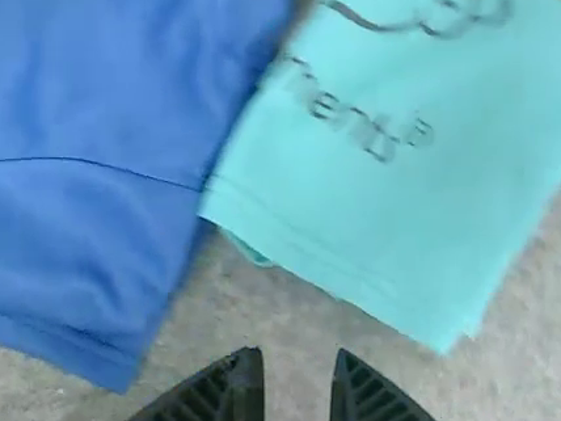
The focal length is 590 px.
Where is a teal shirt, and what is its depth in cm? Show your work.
Position in the image: (396, 156)
Opposite edges: (290, 40), (540, 216)
Apparent size = √((540 - 290)² + (216 - 40)²) = 306 px
True size ≈ 13.1 cm
Distance = focal length · true size / apparent size = 590 · 13.1 / 306 = 25.3 cm
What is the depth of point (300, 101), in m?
0.238
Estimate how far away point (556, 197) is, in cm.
29.1
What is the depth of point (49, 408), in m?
0.257
